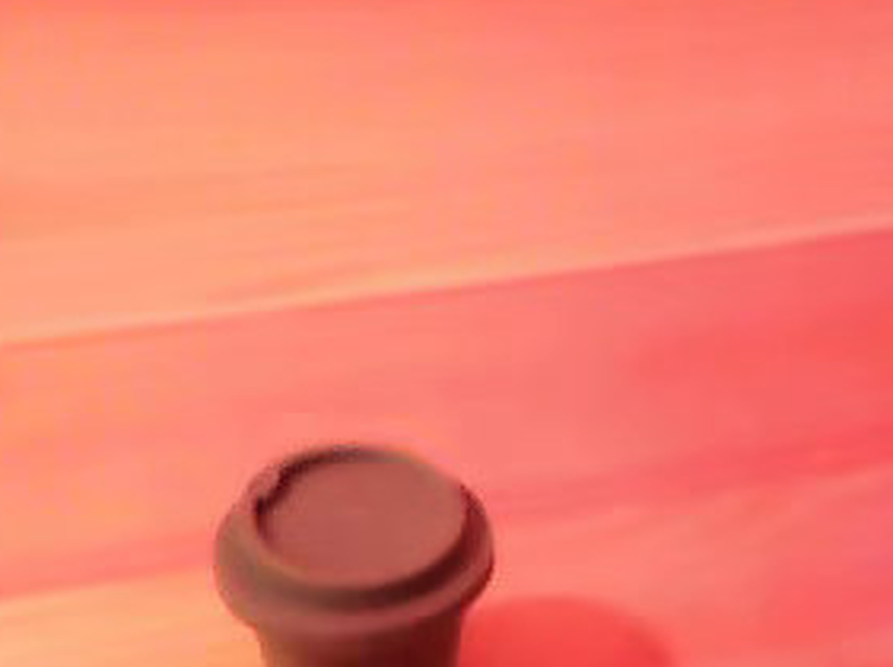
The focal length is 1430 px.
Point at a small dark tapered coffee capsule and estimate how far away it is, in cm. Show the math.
Pixel: (357, 551)
Edges: (216, 575), (457, 647)
Size in pixels = √((457 - 216)² + (647 - 575)²) = 252 px
True size ≈ 3.2 cm
Distance from the camera = focal length · true size / size in pixels = 1430 · 3.2 / 252 = 18.2 cm
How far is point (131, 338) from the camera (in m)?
0.296
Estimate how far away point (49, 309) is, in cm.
29.3
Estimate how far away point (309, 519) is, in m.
0.176
